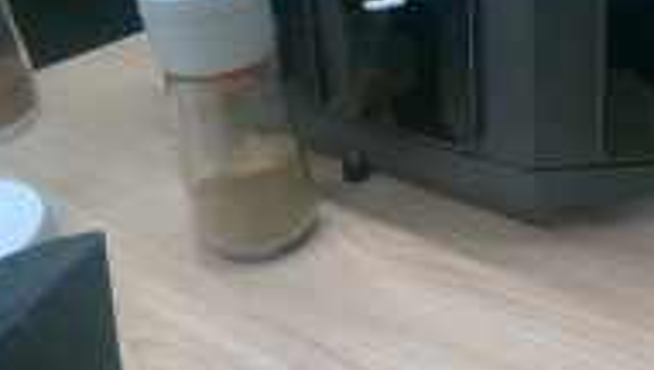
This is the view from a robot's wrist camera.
- Which is nearer to us in this shot, pixel column 193, row 104 or pixel column 87, row 303? Answer in a sentence.
- I'd say pixel column 87, row 303.
- pixel column 385, row 121 or pixel column 159, row 1 nearer to camera
Answer in a sentence.
- That would be pixel column 159, row 1.
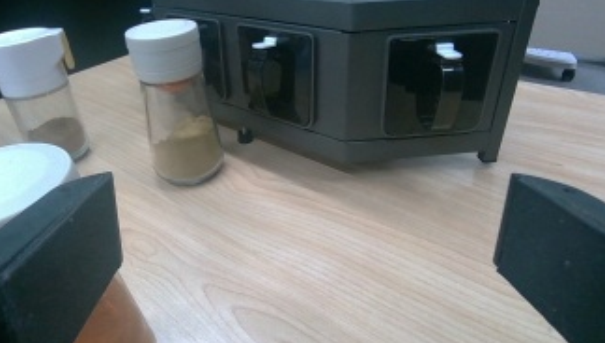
- Which is nearer to us in this shot, pixel column 236, row 163 or the rack located at column 350, row 49? Answer in a sentence.
- I'd say the rack located at column 350, row 49.
- the tan jar located at column 176, row 99 or pixel column 592, row 27 nearer to camera
Answer in a sentence.
- That would be the tan jar located at column 176, row 99.
